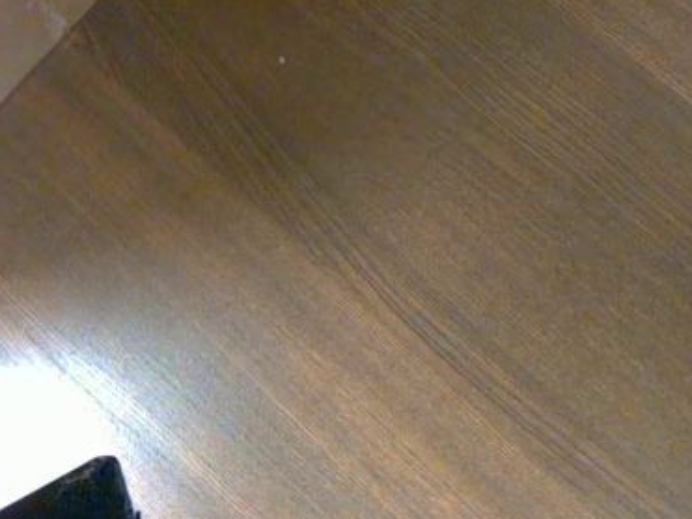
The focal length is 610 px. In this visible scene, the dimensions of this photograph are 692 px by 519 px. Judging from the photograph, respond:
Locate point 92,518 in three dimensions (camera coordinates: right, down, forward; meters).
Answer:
(-0.035, 0.036, 0.089)

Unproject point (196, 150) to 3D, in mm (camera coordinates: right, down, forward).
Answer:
(-119, -88, 513)

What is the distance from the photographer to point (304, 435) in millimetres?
456

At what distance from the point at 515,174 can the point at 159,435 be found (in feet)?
1.107

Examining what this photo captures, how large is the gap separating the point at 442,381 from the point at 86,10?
1.437ft

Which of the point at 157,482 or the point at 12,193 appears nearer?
the point at 157,482

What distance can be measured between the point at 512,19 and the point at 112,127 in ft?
1.113

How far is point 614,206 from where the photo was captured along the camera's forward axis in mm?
430

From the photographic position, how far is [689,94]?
431 mm

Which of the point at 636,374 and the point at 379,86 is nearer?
the point at 636,374

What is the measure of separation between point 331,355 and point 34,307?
249 millimetres

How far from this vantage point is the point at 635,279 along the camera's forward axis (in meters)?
0.419

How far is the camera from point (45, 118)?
549mm

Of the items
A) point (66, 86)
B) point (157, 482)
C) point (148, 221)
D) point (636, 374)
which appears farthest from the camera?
point (66, 86)

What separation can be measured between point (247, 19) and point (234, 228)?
178mm

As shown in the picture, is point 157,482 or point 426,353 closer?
point 426,353

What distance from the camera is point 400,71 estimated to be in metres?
0.485

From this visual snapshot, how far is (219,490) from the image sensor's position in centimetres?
46.4

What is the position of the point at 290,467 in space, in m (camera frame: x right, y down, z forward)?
(-0.040, 0.154, 0.455)

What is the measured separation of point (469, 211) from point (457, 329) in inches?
3.52

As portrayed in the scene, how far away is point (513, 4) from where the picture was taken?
47.3cm

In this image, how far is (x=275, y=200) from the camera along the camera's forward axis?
0.491 m

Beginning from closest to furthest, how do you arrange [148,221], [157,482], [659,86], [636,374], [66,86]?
[636,374] → [659,86] → [157,482] → [148,221] → [66,86]
